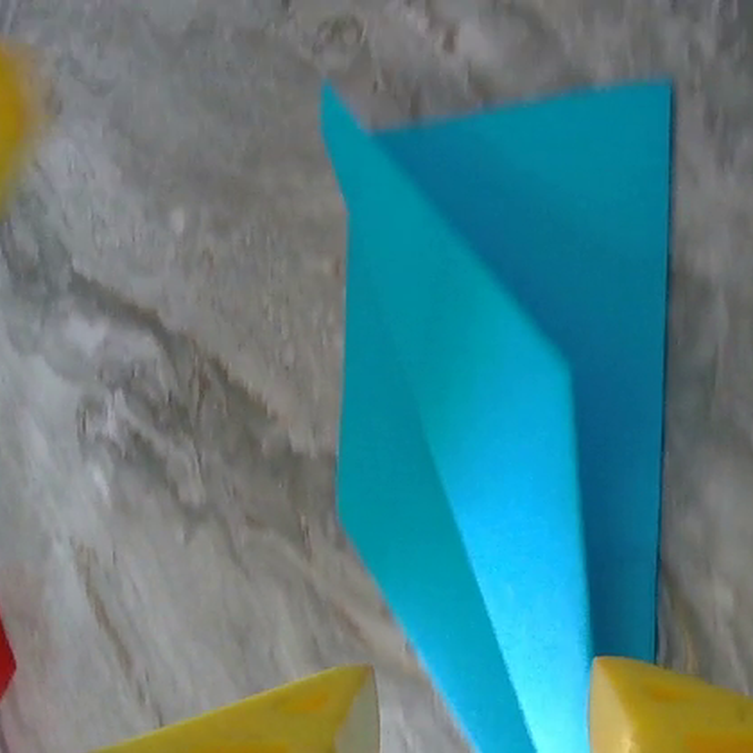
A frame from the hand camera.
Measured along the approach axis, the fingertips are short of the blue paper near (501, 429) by 2 inches.
